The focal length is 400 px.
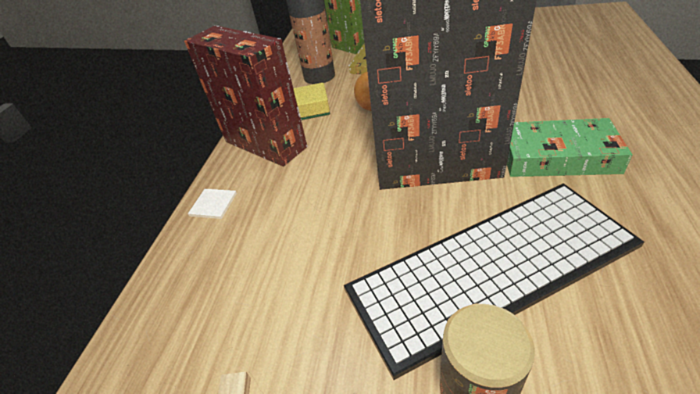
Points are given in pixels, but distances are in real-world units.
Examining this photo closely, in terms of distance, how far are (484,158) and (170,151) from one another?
2235 mm

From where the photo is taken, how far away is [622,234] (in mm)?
511

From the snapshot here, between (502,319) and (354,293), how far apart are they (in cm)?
19.7

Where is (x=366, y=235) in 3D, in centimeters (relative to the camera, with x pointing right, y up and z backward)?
(2.3, -5.6, -58.5)

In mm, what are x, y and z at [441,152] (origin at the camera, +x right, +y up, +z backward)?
(135, 65, -599)

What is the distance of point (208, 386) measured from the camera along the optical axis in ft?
1.488

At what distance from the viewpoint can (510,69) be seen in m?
0.510

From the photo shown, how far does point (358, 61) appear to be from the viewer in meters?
0.946

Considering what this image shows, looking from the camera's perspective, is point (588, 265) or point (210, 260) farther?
point (210, 260)

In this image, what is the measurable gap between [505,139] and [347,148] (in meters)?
0.278

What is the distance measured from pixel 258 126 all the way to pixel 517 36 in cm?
41.9

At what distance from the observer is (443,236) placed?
56.6cm

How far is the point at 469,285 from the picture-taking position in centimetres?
48.5

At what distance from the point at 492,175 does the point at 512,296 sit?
0.731 ft

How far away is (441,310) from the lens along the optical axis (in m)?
0.469

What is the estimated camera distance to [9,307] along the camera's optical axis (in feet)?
5.625

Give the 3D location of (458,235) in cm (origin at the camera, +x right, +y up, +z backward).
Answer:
(14.6, -5.2, -54.6)

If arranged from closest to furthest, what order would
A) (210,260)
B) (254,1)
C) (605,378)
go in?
(605,378) → (210,260) → (254,1)

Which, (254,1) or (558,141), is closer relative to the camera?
(558,141)

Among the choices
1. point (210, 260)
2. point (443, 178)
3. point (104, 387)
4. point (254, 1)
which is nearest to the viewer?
point (104, 387)

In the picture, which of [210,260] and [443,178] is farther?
[443,178]

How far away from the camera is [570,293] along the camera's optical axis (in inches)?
18.89

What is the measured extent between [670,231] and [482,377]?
1.266 ft
